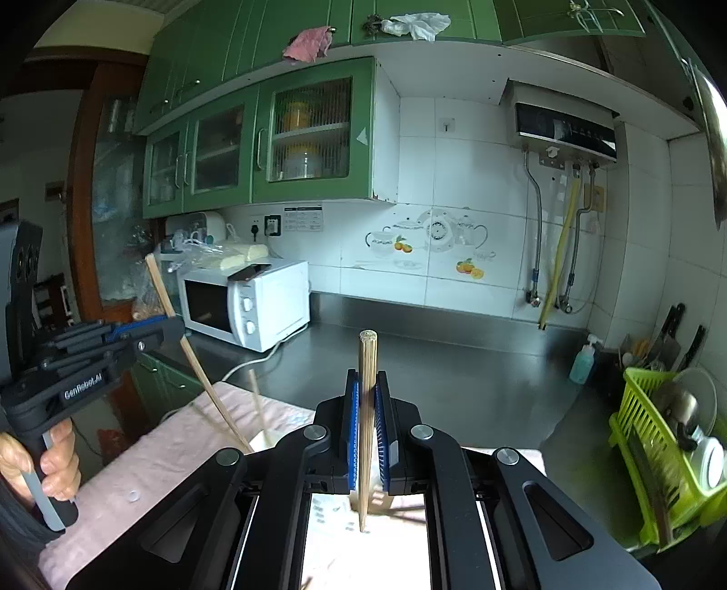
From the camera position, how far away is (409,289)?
1017 mm

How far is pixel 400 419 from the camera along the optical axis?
0.089 metres

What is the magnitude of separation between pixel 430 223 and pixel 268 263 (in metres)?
0.587

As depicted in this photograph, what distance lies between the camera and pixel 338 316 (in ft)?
3.675

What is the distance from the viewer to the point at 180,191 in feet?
2.737

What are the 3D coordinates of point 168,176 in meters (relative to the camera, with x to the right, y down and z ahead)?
(-0.820, -0.561, 0.876)

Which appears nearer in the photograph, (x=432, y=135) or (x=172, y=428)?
(x=172, y=428)

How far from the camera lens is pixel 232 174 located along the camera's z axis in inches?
29.89

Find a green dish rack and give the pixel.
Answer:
(659, 459)

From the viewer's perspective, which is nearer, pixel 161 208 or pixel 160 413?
pixel 161 208

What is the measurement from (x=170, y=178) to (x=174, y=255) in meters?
0.342

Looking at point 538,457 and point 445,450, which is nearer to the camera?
point 445,450

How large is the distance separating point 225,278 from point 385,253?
561 millimetres

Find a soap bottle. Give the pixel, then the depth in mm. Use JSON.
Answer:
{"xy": [582, 359], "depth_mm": 689}

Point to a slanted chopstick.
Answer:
(200, 377)

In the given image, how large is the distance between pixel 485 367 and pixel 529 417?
263mm

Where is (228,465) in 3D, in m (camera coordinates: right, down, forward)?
(-0.037, 0.043, 0.061)

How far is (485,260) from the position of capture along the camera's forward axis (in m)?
0.893

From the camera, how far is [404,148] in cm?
85.7

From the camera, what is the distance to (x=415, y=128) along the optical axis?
0.819 m
